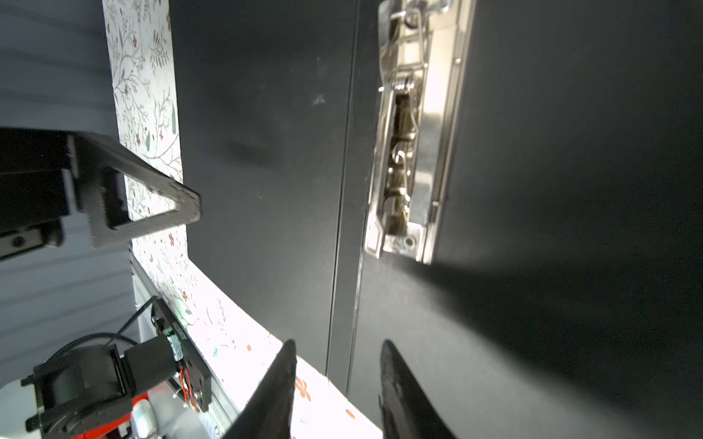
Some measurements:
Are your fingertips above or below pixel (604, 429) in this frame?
above

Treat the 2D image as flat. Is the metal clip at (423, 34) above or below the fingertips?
above

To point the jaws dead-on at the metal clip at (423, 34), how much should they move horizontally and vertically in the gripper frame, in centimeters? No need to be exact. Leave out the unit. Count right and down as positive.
+3, -10

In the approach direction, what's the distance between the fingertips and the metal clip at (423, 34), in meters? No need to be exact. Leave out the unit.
0.05

